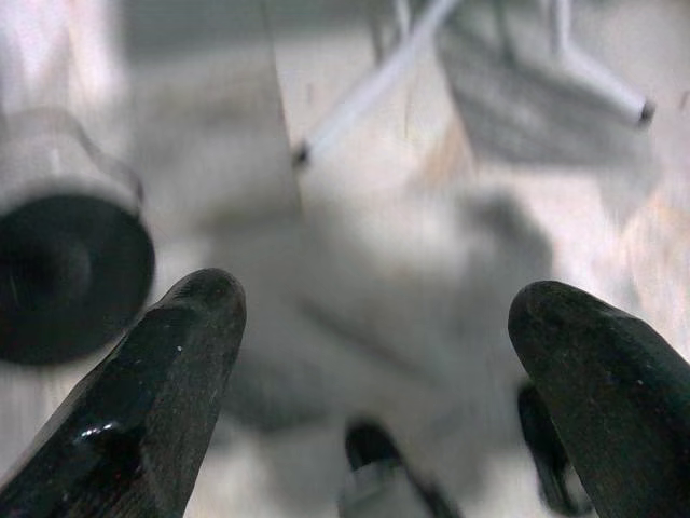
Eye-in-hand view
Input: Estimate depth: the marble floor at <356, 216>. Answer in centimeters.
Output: 71.2 centimeters
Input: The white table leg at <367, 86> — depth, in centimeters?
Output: 67.2 centimeters
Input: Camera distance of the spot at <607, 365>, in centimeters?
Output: 6.8 centimeters
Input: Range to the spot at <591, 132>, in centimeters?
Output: 76.9 centimeters
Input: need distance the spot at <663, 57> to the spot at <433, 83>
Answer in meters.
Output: 0.448 meters
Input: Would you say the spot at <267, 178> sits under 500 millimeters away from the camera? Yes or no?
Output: No
